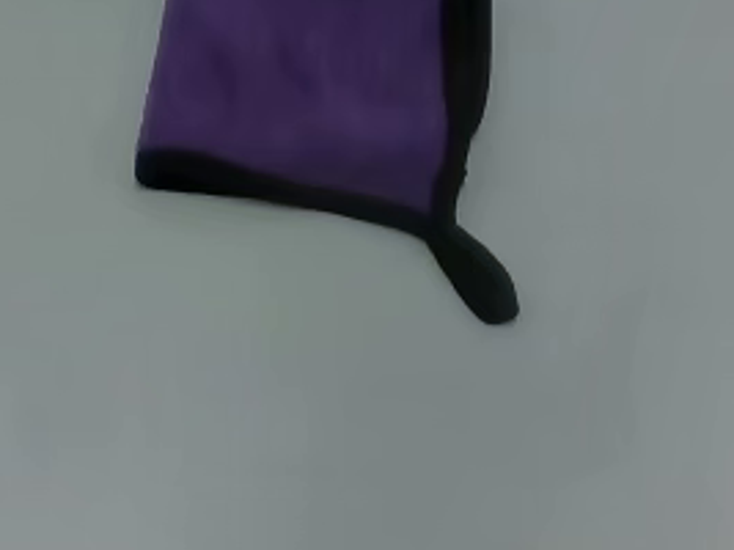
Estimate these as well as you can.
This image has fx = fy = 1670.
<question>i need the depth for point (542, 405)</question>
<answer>21.1 in.</answer>
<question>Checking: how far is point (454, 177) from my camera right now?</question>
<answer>22.5 in.</answer>
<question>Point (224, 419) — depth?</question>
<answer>20.5 in.</answer>
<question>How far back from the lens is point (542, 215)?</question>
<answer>22.7 in.</answer>
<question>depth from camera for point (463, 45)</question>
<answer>23.5 in.</answer>
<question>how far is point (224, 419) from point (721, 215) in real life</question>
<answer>7.4 in.</answer>
